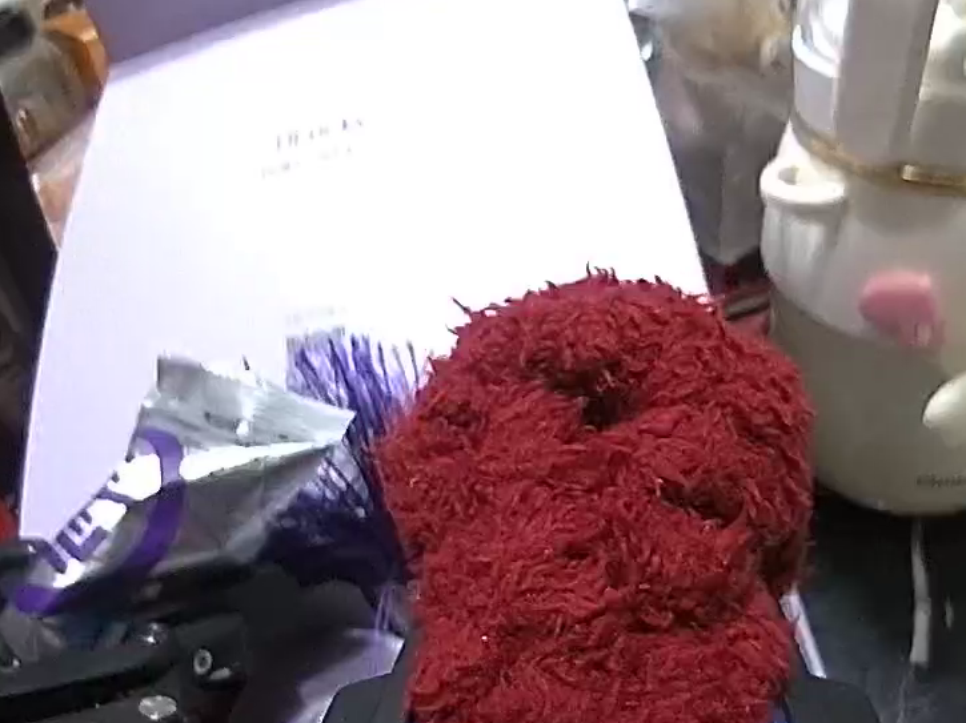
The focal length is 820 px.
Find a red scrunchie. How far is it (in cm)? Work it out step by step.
Position in the image: (600, 474)
Edges: (420, 622), (790, 645)
Span in the image = sqrt((790 - 420)**2 + (645 - 622)**2) = 371 px
Actual span ~ 4.5 cm
Distance from the camera = focal length * actual span / span in the image = 820 * 4.5 / 371 = 9.9 cm
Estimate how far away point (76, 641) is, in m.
0.14
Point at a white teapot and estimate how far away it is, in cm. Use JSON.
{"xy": [948, 306], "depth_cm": 17.8}
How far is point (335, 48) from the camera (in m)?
0.27
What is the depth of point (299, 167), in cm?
25.2
